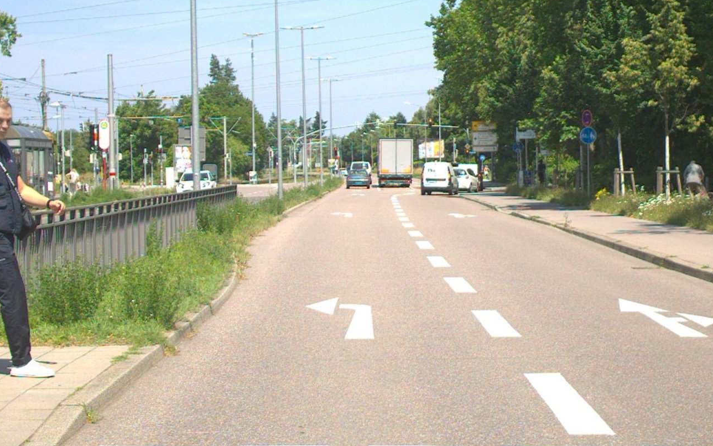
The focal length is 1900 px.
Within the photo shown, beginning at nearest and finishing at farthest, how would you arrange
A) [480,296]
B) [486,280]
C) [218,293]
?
[218,293]
[480,296]
[486,280]

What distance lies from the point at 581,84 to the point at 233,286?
50376 mm

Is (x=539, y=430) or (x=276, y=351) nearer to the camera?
(x=539, y=430)

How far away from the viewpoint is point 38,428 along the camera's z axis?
10.4 meters

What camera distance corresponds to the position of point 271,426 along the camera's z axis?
1094 centimetres

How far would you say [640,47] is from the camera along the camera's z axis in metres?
58.6

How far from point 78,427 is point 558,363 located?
5.03 meters

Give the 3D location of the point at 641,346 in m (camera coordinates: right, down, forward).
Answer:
(2.36, 1.02, 15.70)

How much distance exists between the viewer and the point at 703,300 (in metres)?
21.2

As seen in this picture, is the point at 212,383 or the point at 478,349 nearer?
the point at 212,383

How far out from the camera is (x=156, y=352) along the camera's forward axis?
14204 mm

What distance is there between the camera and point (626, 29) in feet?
194

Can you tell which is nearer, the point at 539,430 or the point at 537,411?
the point at 539,430

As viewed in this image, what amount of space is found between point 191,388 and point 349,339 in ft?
12.3

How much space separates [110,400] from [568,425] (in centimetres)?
275

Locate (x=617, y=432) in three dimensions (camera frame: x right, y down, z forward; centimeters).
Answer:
(146, 117, 1065)

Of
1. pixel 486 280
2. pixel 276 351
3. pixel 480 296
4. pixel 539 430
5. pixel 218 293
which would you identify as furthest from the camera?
pixel 486 280

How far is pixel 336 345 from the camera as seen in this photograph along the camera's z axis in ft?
51.9

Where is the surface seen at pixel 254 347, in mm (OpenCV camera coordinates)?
(-842, 1022, 15741)

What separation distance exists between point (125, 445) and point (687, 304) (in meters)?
11.3

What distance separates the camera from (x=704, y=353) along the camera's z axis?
1504 cm

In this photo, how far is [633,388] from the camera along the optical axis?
42.0ft

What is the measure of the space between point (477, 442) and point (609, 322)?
798 cm
